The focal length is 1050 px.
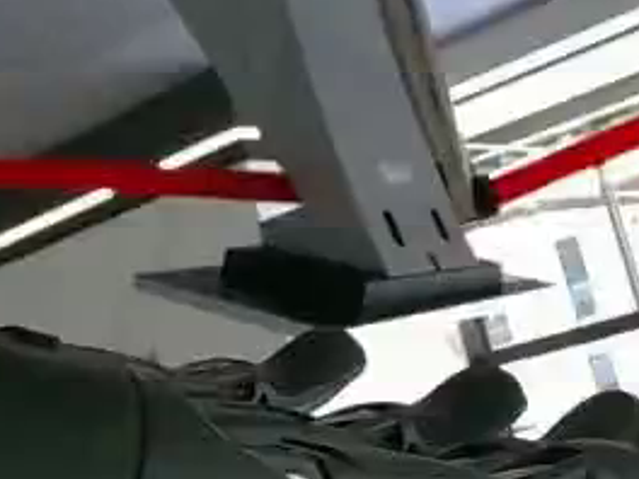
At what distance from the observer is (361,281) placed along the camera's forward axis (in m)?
1.167

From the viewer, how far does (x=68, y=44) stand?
269.0 centimetres

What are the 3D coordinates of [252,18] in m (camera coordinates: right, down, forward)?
(-0.078, -0.275, 1.304)

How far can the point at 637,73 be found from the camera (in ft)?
11.927

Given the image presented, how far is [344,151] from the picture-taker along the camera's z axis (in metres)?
1.232

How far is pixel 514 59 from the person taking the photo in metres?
3.398

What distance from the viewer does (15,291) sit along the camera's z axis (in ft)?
11.651

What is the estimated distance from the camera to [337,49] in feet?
4.305

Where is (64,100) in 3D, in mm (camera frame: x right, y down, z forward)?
(-700, -396, 3047)

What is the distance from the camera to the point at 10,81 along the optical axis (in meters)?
2.828

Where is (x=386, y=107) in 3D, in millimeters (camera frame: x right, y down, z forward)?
(89, -171, 1347)

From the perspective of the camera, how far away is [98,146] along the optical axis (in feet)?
11.009

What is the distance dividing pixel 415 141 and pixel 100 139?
7.055 feet
